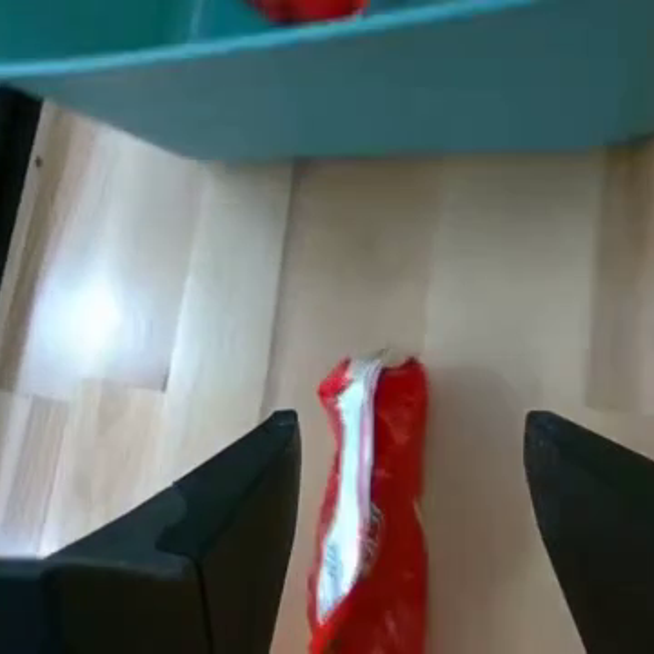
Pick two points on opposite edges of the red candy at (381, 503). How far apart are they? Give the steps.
Actual span ~ 2.5 cm
Edges: (322, 503), (420, 503)
Apparent span = 420 - 322 = 98 px
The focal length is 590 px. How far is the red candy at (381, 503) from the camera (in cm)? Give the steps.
Distance = focal length * actual span / apparent span = 590 * 2.5 / 98 = 15.1 cm
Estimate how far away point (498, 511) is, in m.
0.15
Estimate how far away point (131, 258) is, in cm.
21.4
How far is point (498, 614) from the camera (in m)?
0.14
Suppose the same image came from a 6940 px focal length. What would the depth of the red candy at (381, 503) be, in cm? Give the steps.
Distance = focal length * actual span / apparent span = 6940 * 2.5 / 98 = 177.0 cm
